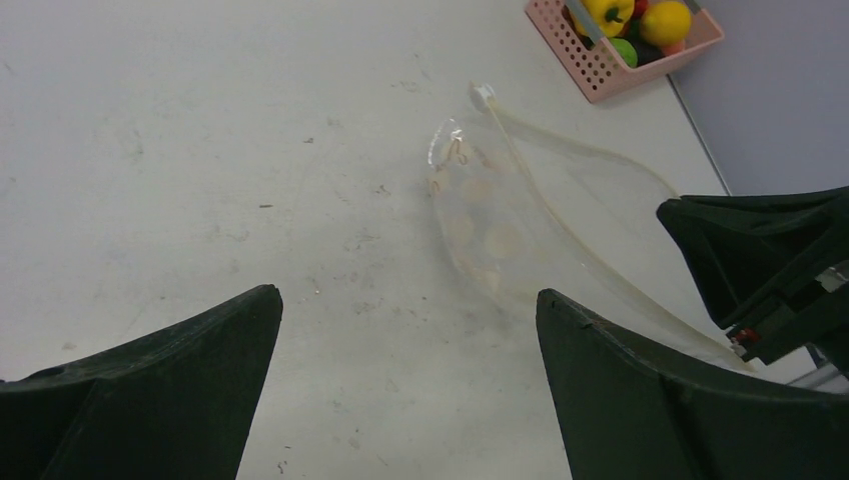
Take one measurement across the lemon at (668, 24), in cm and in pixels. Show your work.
Real size ~ 7.6 cm
Opposite edges: (640, 24), (691, 24)
Size in the image = 691 - 640 = 51 px
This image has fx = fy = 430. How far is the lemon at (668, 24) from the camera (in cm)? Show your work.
Depth = focal length * real size / size in the image = 430 * 7.6 / 51 = 64.1 cm
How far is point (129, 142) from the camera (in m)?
0.407
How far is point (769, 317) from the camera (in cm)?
19.5
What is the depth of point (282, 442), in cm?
36.3
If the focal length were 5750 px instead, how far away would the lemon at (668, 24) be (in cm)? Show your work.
Depth = focal length * real size / size in the image = 5750 * 7.6 / 51 = 856.9 cm
